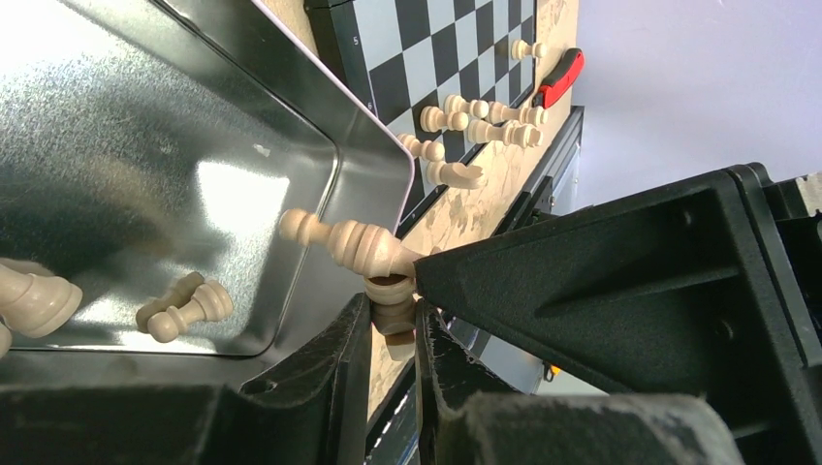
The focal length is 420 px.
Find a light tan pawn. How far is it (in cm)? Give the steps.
Position in the image: (363, 246)
Edges: (340, 265), (357, 221)
Size in pixels = √((357 − 340)² + (265 − 221)²) = 47 px
True size ≈ 1.4 cm
Depth = focal length × true size / size in pixels = 420 × 1.4 / 47 = 12.5 cm
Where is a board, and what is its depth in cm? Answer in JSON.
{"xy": [412, 52], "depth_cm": 23.6}
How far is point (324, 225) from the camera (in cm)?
13.3
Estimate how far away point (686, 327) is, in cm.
10.8
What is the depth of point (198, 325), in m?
0.171
